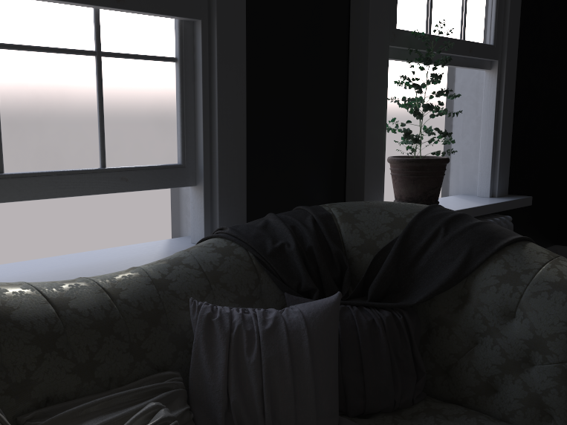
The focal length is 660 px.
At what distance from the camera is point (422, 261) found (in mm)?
2559

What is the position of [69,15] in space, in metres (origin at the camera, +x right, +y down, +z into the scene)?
(-0.81, -0.75, 2.50)

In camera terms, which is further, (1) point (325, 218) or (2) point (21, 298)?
(1) point (325, 218)

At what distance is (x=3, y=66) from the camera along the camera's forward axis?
2.33 meters

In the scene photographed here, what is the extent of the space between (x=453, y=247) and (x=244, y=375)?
38.5 inches

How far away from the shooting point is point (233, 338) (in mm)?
2077

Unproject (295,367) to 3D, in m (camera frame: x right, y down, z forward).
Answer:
(0.04, 0.49, 2.08)

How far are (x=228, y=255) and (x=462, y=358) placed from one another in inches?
37.5

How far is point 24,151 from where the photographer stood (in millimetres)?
2412

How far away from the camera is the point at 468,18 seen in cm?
456

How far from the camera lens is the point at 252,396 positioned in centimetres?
203

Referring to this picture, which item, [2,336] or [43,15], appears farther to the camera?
[43,15]

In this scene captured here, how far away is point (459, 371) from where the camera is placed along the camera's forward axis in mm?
2473

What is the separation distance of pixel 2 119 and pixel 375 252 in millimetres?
1479

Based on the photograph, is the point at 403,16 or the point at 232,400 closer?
the point at 232,400

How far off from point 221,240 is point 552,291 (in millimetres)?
1190

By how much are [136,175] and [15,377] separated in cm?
118

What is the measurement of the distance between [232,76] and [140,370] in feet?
4.83

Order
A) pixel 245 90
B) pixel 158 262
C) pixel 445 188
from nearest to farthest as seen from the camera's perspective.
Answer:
1. pixel 158 262
2. pixel 245 90
3. pixel 445 188

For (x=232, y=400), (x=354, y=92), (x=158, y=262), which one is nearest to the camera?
(x=232, y=400)

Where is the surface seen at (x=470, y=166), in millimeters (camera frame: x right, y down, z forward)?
(1435, -349, 5192)

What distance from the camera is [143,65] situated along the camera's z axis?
276 cm

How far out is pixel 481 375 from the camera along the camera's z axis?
7.93 feet
